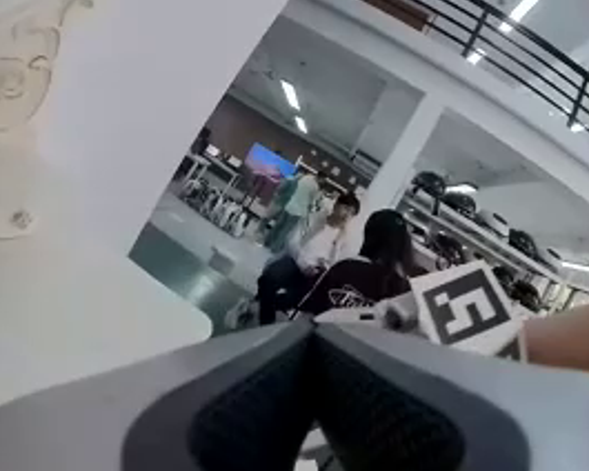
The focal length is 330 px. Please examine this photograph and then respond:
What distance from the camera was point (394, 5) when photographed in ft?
9.28

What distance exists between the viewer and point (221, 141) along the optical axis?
20.129ft

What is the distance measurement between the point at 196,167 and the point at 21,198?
5.97 m

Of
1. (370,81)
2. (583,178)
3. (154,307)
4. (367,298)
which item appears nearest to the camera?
(154,307)

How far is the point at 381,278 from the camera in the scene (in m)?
1.26

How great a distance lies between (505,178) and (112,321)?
14.235 ft

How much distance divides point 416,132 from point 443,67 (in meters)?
0.68

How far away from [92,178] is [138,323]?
417 mm

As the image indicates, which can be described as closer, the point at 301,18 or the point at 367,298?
the point at 367,298

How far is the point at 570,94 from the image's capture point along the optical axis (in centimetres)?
279.2

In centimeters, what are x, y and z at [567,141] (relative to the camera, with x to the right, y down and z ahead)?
(266.4, -79.2, 261.7)

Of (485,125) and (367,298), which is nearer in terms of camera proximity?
(367,298)

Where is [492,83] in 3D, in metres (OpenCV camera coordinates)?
(1.869, -1.352, 2.624)

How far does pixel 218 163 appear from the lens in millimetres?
6082

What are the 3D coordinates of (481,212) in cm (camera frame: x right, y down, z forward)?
(183.0, -17.2, 305.5)

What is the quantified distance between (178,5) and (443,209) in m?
2.93

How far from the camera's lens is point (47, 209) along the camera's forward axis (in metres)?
0.47

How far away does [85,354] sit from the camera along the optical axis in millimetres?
376

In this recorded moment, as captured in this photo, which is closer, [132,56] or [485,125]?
[132,56]

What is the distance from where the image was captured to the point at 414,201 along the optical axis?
9.681 feet

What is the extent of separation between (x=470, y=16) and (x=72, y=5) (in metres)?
3.75

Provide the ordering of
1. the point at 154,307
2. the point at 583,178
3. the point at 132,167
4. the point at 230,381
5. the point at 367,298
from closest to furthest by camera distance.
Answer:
the point at 230,381, the point at 154,307, the point at 132,167, the point at 367,298, the point at 583,178

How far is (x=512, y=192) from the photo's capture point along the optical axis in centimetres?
379.5
